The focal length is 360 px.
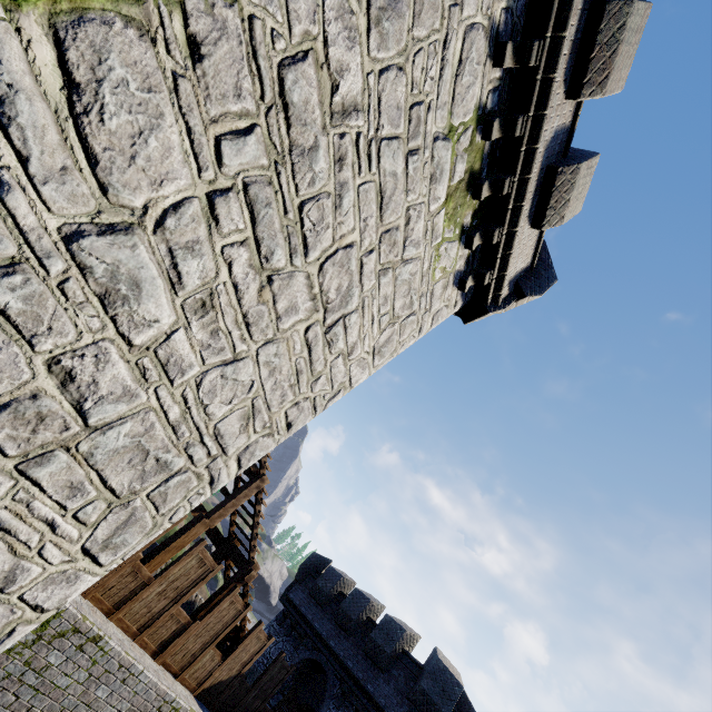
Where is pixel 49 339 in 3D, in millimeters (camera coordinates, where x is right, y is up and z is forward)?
(-2590, 136, 3008)

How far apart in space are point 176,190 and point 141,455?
115 inches

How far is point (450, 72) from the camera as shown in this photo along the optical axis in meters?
5.05

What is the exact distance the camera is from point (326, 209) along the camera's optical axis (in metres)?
4.52

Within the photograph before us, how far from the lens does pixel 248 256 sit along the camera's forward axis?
13.2 feet

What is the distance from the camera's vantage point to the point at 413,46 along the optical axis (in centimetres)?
440

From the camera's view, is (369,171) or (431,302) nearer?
(369,171)

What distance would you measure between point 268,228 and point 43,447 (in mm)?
3093

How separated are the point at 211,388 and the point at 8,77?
3.10 metres

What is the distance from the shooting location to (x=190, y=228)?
11.3 feet

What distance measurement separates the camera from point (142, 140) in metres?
2.89

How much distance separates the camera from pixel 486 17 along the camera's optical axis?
16.8ft

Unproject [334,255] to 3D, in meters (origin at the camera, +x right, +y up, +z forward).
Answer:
(-0.30, 1.40, 4.96)

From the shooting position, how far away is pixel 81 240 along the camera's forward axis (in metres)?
2.88

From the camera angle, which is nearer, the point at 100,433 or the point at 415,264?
the point at 100,433

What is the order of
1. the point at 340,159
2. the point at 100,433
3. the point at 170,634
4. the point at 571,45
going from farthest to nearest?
1. the point at 170,634
2. the point at 571,45
3. the point at 340,159
4. the point at 100,433

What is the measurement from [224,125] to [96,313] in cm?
206

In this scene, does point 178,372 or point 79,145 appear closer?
point 79,145

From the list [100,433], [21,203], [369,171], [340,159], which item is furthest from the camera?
[369,171]

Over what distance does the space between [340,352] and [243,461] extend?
7.56 ft

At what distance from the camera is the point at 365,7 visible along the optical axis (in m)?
3.75

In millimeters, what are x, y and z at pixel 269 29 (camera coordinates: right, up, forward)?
(-774, 2932, 3197)

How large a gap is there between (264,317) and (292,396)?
5.12 feet
